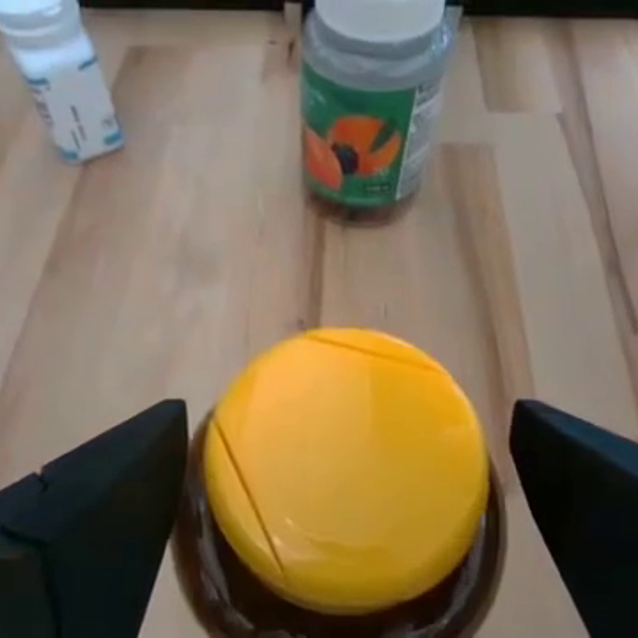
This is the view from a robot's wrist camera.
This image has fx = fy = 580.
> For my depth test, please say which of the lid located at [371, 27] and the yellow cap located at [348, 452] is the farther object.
lid
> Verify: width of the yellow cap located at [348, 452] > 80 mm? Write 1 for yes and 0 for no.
0
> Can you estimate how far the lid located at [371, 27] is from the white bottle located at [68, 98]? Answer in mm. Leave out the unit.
162
